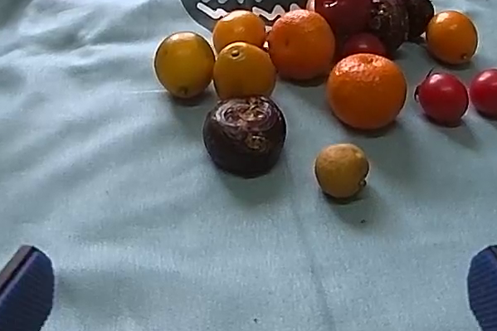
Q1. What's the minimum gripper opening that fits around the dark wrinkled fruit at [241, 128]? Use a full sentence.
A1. The dark wrinkled fruit at [241, 128] has a width of 4 cm.

